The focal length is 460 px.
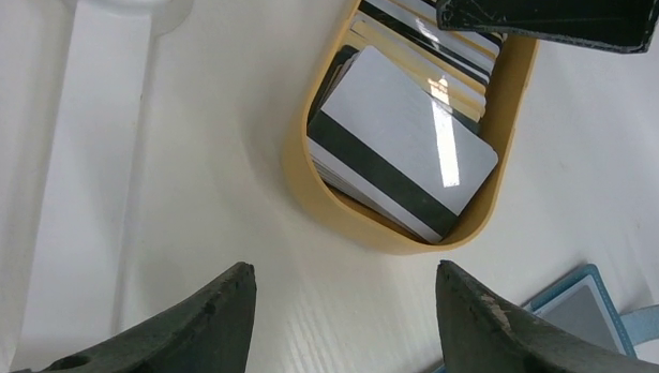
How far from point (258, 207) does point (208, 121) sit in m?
0.05

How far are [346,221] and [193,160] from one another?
0.08 metres

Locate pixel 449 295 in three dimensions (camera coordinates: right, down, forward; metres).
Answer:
(0.033, 0.030, 0.123)

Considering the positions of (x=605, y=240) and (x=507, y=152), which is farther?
(x=605, y=240)

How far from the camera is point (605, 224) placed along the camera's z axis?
301mm

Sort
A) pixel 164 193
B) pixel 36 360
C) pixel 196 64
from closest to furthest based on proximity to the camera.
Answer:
pixel 36 360, pixel 164 193, pixel 196 64

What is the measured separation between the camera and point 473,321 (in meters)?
0.10

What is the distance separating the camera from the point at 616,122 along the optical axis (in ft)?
1.08

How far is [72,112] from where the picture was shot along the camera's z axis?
7.37 inches

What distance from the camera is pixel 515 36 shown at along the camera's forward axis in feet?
0.89

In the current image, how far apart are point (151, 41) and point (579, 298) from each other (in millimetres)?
272

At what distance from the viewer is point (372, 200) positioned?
0.699 ft

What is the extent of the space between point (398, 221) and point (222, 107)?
10.1cm

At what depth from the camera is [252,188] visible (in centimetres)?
22.4

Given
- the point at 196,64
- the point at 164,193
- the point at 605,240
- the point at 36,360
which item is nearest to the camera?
the point at 36,360

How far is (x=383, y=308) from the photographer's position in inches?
9.13

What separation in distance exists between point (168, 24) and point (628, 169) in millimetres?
311

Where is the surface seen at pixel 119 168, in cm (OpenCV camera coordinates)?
(-8.3, -0.7, 18.8)

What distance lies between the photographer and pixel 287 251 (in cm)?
22.3

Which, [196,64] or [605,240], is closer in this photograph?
[196,64]

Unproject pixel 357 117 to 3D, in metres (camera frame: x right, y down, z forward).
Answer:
(0.013, -0.030, 0.208)

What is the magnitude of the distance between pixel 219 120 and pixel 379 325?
128 millimetres

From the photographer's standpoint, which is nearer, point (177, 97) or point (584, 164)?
point (177, 97)
